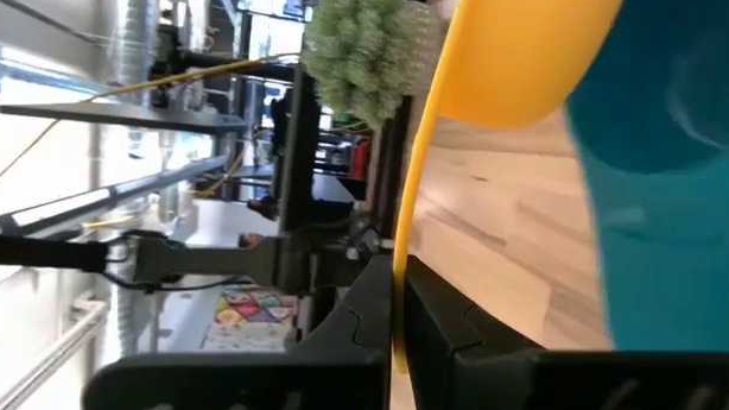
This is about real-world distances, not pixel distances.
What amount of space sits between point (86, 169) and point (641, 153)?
162.30 inches

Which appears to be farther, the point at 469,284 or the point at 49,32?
the point at 49,32

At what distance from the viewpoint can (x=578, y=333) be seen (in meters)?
0.195

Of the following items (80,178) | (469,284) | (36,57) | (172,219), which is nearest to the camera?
(469,284)

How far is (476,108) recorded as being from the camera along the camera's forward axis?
0.103 meters

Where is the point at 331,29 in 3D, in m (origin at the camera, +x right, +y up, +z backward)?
(-0.031, 0.167, -0.365)

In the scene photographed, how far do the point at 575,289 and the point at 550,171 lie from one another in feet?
0.229

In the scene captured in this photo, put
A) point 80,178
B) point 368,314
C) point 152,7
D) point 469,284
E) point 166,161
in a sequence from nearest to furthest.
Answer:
1. point 368,314
2. point 469,284
3. point 80,178
4. point 152,7
5. point 166,161

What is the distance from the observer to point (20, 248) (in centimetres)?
50.3

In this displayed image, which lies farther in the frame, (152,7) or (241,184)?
(241,184)

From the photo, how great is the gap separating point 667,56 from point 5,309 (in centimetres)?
373.3

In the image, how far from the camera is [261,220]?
15.822ft

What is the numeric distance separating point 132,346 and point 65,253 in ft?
13.930

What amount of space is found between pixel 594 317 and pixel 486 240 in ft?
0.367

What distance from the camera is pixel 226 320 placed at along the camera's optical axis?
14.778 ft

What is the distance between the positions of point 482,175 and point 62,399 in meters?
4.371

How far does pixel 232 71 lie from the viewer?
1.027m

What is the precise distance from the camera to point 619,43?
128mm

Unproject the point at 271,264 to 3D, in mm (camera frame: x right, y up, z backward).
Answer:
(-124, -79, -513)

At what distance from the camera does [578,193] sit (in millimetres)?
205

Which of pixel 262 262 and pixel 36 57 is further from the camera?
pixel 36 57

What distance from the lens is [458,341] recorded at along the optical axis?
61 millimetres

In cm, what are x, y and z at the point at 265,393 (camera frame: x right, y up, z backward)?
(-0.9, -1.7, -3.5)
